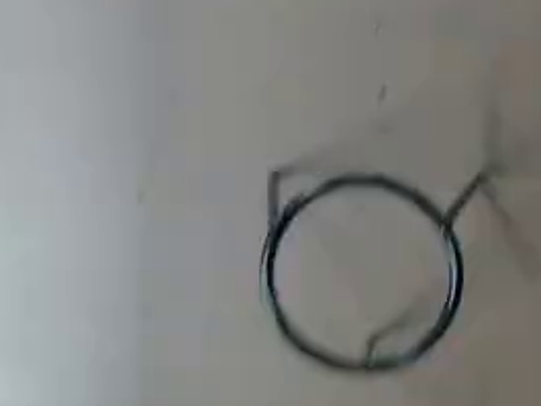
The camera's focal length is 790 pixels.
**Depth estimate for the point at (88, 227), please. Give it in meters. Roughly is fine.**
0.47

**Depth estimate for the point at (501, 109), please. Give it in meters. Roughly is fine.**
0.42

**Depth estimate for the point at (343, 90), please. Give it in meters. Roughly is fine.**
0.43

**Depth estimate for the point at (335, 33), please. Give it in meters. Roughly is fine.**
0.43

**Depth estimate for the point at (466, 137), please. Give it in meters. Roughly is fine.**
0.42

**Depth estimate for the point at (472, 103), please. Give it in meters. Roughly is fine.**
0.42

